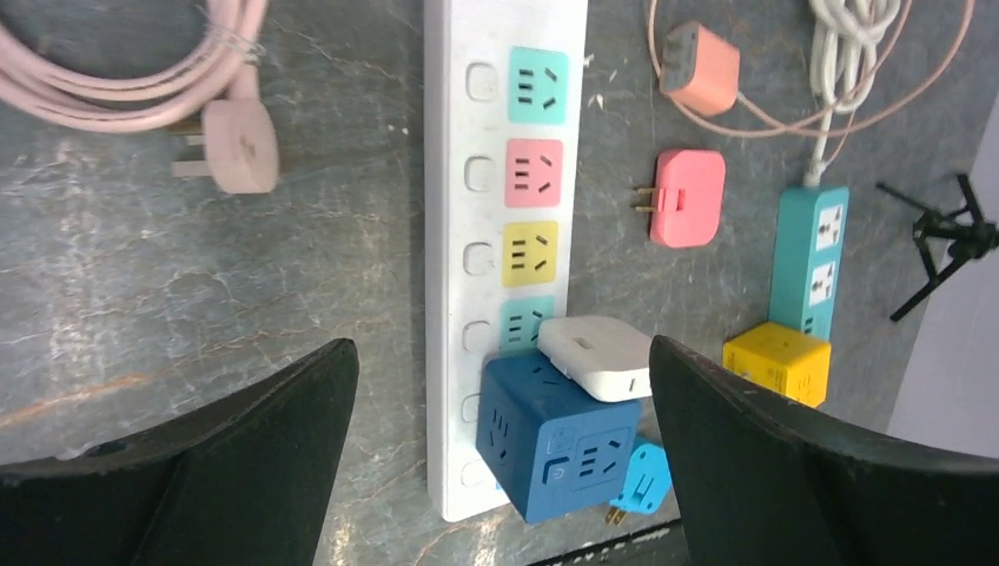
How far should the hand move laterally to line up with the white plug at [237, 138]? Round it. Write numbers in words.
Ten centimetres to the left
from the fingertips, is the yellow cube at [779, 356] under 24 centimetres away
No
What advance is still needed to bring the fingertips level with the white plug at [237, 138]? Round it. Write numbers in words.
Eight centimetres
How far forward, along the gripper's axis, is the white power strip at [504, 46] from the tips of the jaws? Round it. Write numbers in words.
Sixteen centimetres
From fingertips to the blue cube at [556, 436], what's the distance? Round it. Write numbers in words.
Ten centimetres
